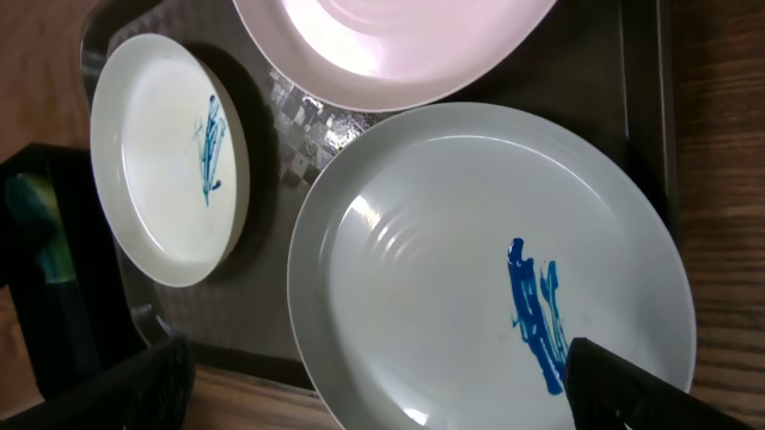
Q: Turning the photo upside down by flipping it top to bottom, on which side would the scribble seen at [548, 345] appear, right or left?
A: Right.
Q: If the gripper and the scribble were listed in the camera's left-to-right order, would the scribble come last?
A: Yes.
